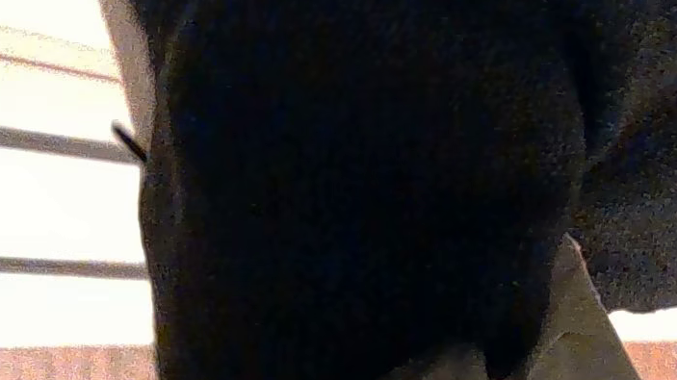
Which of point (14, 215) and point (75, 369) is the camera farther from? point (75, 369)
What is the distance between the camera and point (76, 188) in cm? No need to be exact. 23
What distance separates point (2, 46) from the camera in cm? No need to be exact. 21
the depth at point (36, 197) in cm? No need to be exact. 22
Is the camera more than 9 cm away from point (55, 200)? Yes.
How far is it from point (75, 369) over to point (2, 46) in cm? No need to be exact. 16
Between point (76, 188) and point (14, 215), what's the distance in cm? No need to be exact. 2
